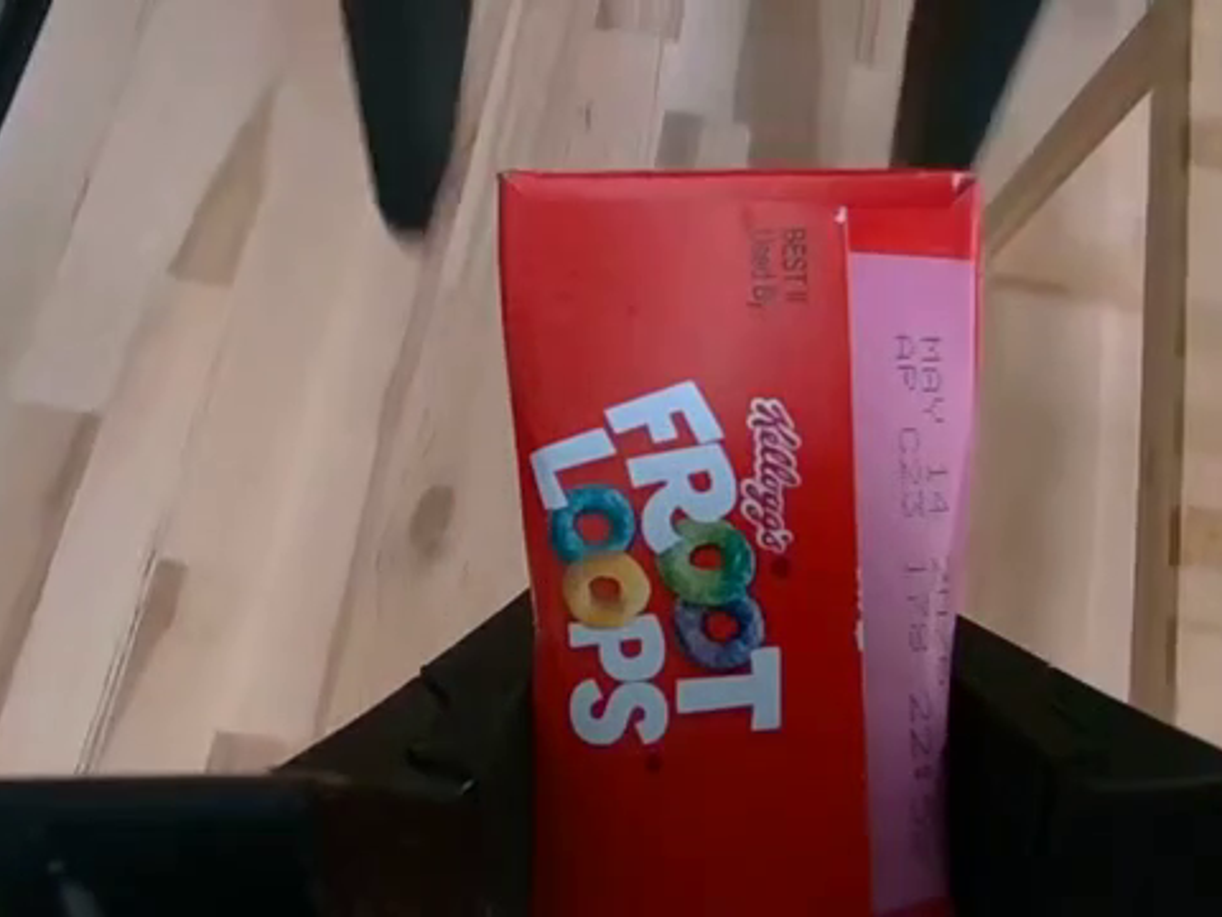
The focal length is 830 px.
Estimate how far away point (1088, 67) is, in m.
0.422
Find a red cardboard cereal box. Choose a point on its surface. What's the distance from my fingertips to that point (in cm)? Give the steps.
Where the fingertips would meet: pixel (717, 600), depth ≈ 10.9 cm
Red cardboard cereal box: pixel (739, 304), depth ≈ 7.2 cm
Forward = object depth - fingertip depth = 7.2 - 10.9 = -3.7 cm
Right of the fingertips ≈ -0.2 cm
Down from the fingertips ≈ -3.2 cm
Distance = sqrt(forward^2 + right^2 + down^2) = sqrt((-3.7)^2 + (-0.2)^2 + (-3.2)^2) = 4.9 cm
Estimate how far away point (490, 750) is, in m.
0.062
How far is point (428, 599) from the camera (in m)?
0.352
